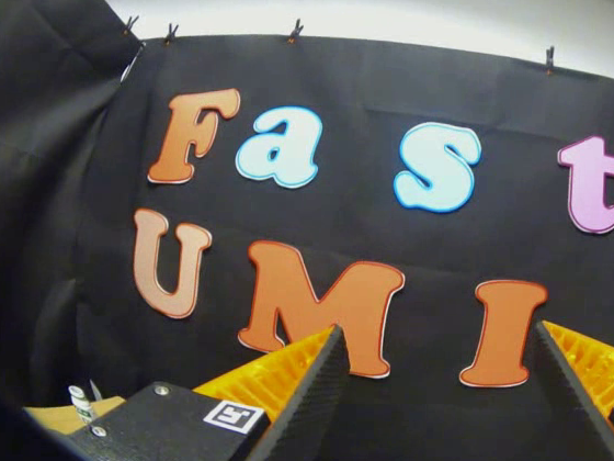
[request] How much extra depth does the spot at pixel (422, 101) have over the spot at pixel (507, 423)?
(A) 16cm
(B) 4cm
(C) 8cm
[reply] A
[request] Find which of the spot at pixel (311, 103) and the spot at pixel (132, 201) lies farther from the camera.
(A) the spot at pixel (132, 201)
(B) the spot at pixel (311, 103)
[reply] A
[request] What is the distance between the camera and the spot at pixel (139, 180)?
(A) 97cm
(B) 412cm
(C) 200cm
[reply] A
